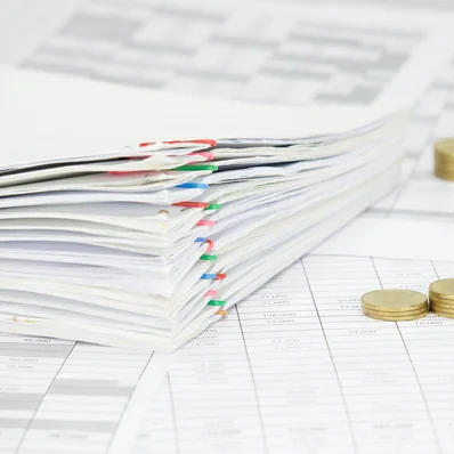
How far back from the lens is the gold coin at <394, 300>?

71 cm

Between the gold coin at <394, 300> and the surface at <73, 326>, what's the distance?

11 cm

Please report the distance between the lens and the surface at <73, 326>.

68 cm

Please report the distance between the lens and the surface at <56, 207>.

67 cm

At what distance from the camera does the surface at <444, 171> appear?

85 cm

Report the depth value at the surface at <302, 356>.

67 cm

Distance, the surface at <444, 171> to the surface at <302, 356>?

20 cm

